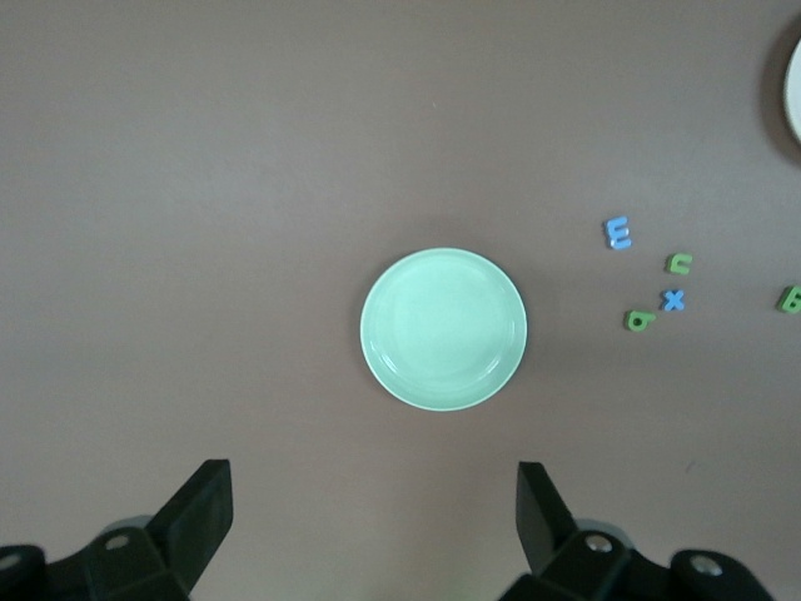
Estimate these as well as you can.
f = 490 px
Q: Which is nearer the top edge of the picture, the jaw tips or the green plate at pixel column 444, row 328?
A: The green plate at pixel column 444, row 328.
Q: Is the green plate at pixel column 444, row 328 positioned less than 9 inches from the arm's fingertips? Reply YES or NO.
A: NO.
